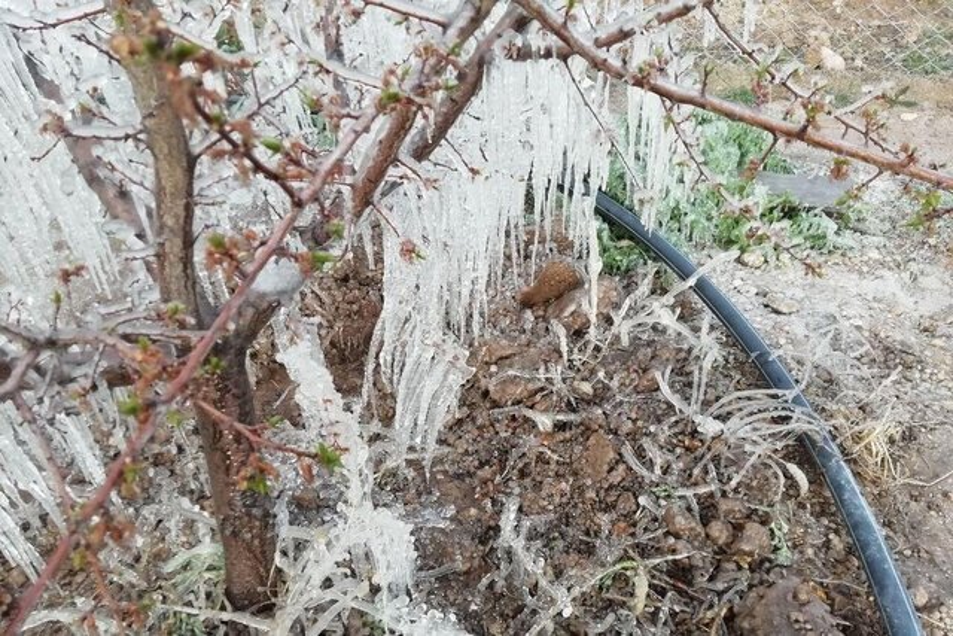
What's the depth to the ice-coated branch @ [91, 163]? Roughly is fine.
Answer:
3 ft.
